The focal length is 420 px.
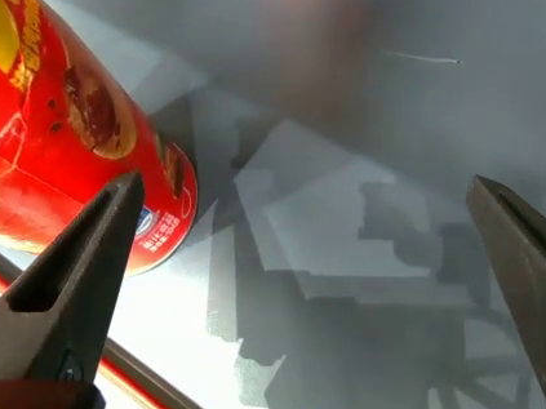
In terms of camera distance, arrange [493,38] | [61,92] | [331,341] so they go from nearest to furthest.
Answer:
1. [61,92]
2. [331,341]
3. [493,38]

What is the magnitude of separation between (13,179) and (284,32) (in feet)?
0.517

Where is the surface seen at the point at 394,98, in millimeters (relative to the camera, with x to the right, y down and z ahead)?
(56, -49, 193)

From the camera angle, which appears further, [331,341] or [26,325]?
[331,341]

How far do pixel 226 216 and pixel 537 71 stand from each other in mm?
154

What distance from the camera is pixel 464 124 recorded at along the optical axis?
0.185 meters

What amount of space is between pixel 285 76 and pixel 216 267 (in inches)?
3.82

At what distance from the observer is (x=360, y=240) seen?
174 mm

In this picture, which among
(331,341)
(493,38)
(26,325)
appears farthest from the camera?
(493,38)

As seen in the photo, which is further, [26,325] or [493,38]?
[493,38]

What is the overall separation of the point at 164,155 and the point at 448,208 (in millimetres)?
115

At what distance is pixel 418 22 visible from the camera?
204mm

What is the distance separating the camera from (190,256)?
18.1 centimetres

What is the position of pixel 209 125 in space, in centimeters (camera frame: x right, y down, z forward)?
(-3.0, -3.8, 20.2)

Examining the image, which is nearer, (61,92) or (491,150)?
(61,92)

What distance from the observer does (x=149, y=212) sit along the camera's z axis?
150 mm

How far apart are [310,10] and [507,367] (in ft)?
0.598

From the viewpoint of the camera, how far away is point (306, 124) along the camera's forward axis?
0.195 meters

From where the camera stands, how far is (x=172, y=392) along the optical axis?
16.5 centimetres

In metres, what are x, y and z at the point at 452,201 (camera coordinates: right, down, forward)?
(0.074, -0.001, 0.174)

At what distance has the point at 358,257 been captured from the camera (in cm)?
17.2

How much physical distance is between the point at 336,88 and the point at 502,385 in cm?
13.9

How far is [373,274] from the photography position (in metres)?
0.169
